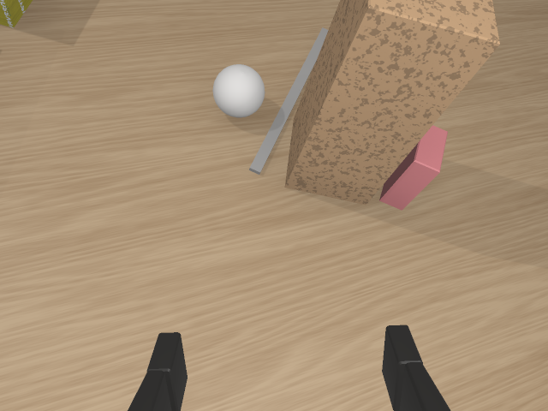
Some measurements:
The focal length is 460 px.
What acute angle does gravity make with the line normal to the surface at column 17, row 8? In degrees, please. About 90 degrees
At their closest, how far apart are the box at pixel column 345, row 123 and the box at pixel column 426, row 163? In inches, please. About 0.4 in
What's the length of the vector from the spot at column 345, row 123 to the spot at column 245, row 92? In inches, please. About 3.7 in
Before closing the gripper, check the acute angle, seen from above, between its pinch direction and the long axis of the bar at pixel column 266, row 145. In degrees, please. About 67 degrees
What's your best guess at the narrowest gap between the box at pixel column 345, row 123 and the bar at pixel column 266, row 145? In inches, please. About 0.2 in
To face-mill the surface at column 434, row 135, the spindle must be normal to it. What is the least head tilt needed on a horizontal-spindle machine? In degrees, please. About 90 degrees
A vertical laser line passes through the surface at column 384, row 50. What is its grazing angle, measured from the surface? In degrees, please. About 0 degrees
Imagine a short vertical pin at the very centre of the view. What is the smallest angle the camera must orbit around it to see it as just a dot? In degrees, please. About 30 degrees
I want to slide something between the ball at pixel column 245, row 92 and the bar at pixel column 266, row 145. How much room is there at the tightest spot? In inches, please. About 0.7 in
